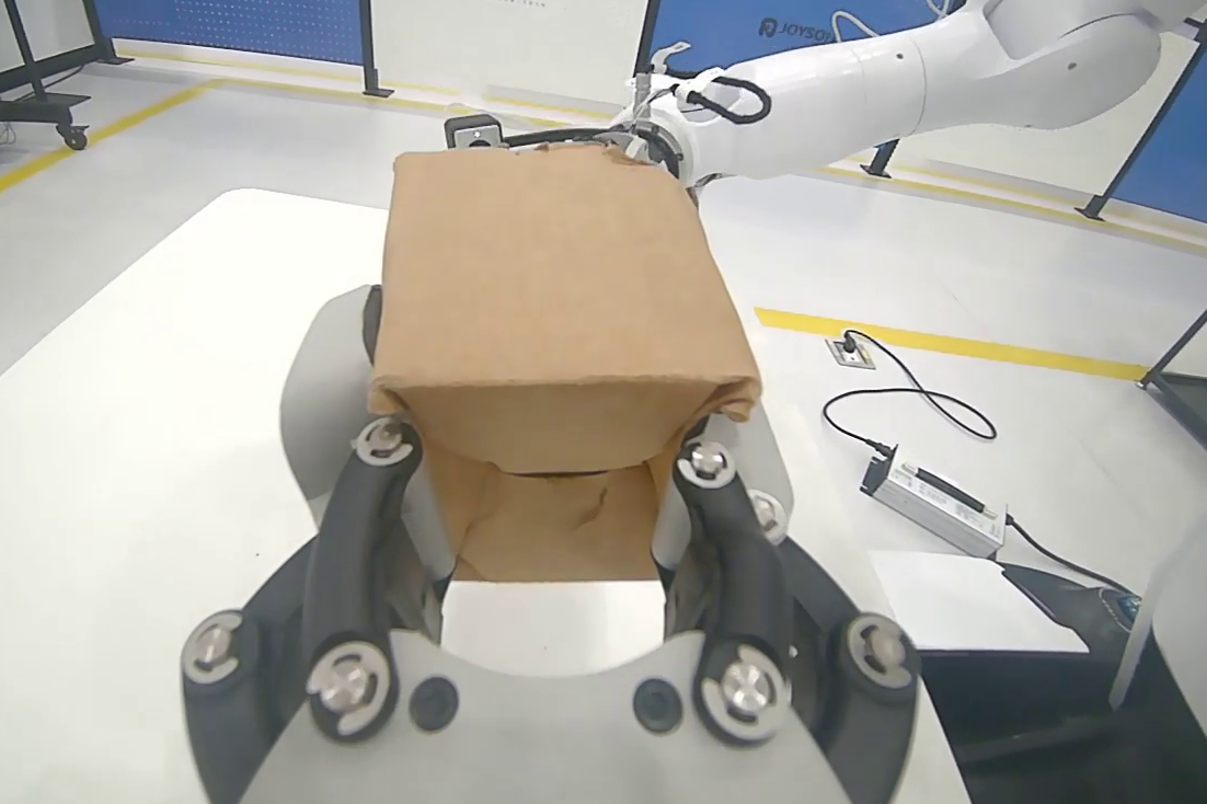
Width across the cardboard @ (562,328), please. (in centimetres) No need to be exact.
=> about 7 cm
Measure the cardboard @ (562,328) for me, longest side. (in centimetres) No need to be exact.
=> about 11 cm
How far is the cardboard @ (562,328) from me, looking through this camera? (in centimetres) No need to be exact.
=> about 10 cm
